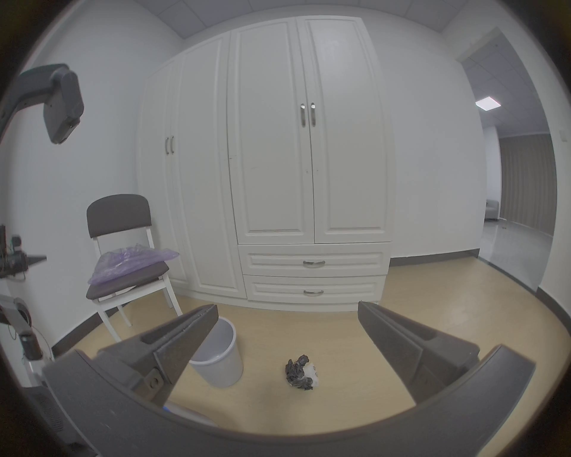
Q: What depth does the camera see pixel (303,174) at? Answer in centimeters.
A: About 66.4 centimeters.
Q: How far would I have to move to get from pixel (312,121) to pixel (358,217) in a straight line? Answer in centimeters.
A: Approximately 48.4 centimeters.
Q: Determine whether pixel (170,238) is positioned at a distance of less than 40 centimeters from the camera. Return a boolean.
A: false
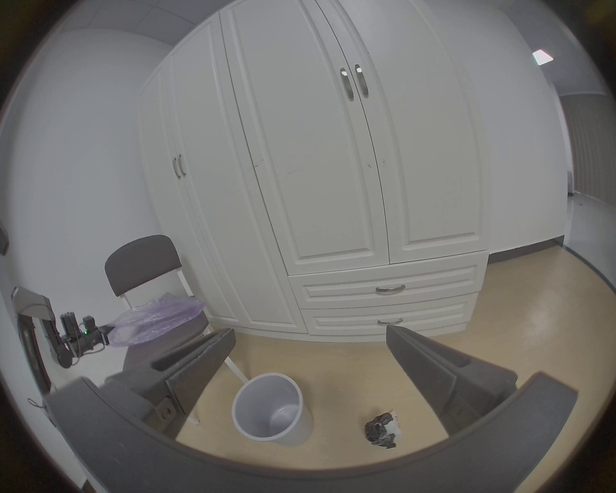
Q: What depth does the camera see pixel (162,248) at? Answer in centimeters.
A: About 65.0 centimeters.
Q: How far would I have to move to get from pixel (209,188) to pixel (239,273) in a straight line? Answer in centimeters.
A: Approximately 40.9 centimeters.
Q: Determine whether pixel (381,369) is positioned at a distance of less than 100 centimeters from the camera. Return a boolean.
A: true
